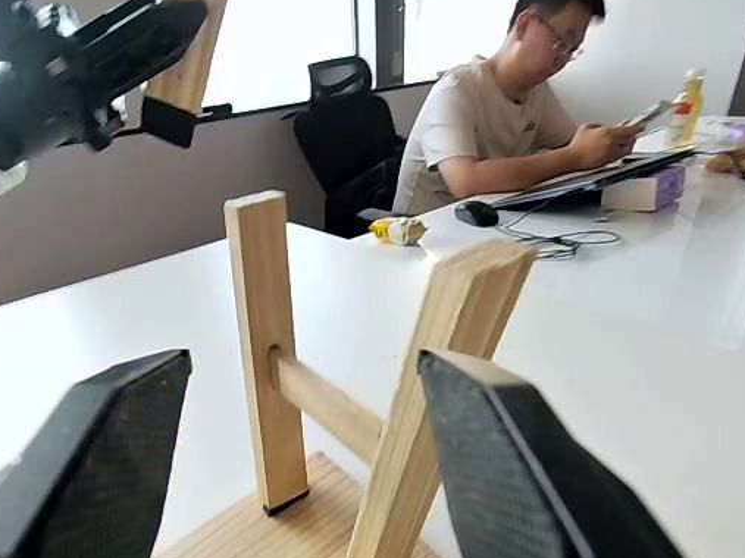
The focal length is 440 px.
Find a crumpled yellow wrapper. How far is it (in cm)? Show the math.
Location: (400, 231)
Opposite edges: (371, 232), (425, 232)
Apparent size = 425 - 371 = 54 px
Actual size ≈ 10.1 cm
Distance = focal length × actual size / apparent size = 440 × 10.1 / 54 = 82.3 cm
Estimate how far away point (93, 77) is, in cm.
23.9
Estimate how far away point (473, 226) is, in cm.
88.7
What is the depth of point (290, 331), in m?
0.29
